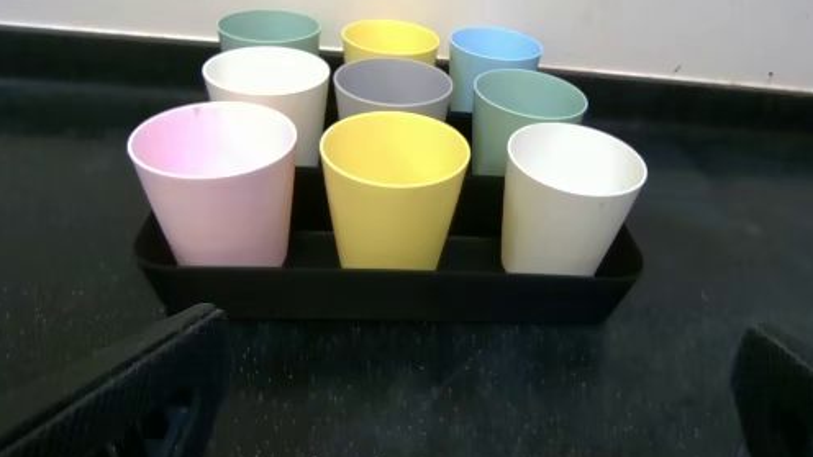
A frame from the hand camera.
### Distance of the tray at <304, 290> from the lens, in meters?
0.270 m.

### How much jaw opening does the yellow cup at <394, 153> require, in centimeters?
6.5 cm.

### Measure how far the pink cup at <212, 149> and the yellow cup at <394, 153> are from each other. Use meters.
0.100 m.

